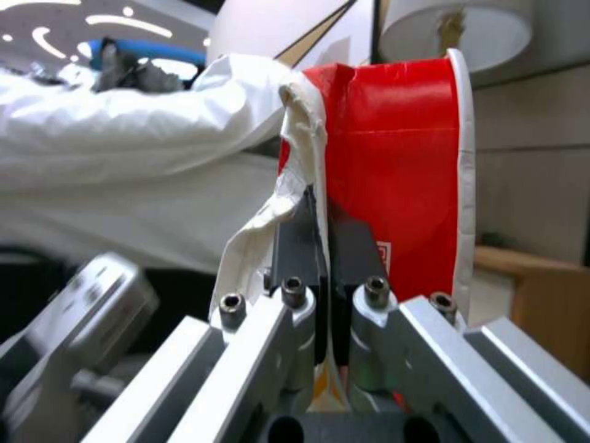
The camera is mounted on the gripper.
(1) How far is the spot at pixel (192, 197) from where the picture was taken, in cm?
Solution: 58.8 cm
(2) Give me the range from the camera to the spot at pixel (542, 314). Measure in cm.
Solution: 46.8 cm
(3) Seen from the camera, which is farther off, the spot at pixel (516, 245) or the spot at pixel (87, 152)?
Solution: the spot at pixel (516, 245)
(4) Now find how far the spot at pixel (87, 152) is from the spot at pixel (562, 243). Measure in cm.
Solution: 92.7 cm
